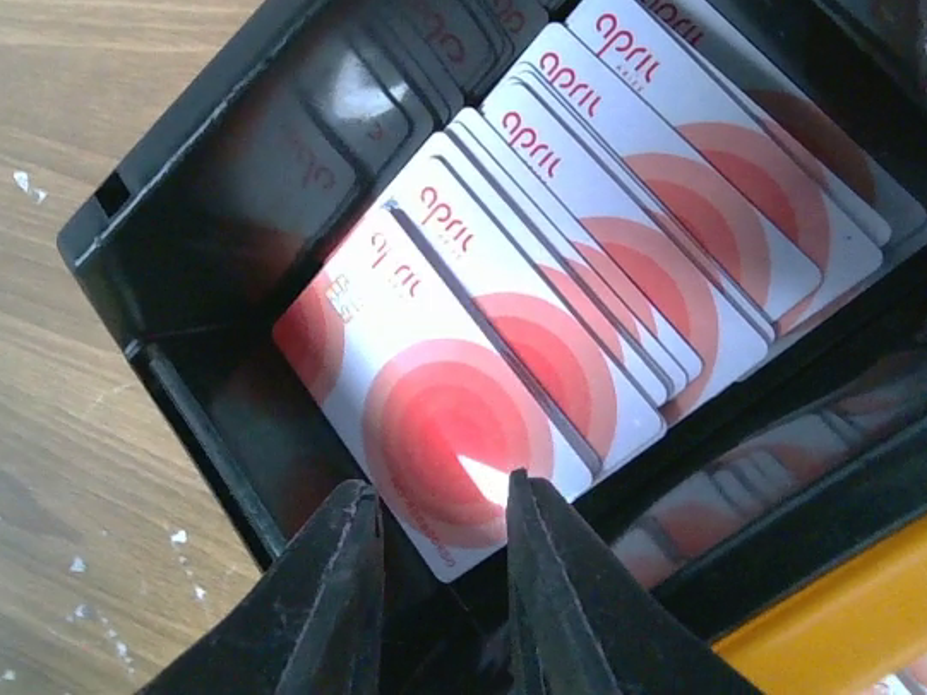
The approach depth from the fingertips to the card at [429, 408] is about 6.9 centimeters.
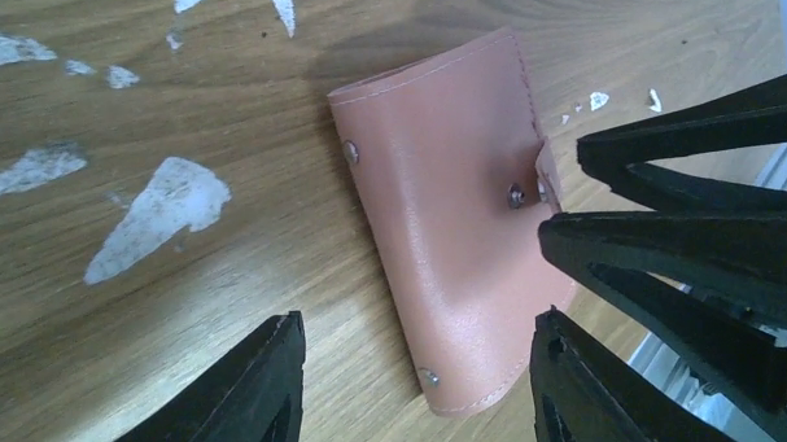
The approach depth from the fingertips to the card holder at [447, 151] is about 6.4 centimeters.
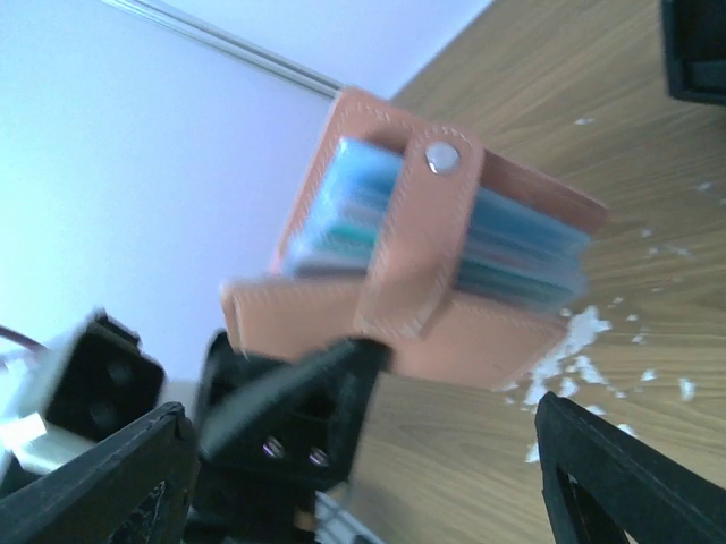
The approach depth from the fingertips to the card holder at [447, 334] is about 4.7 centimeters.
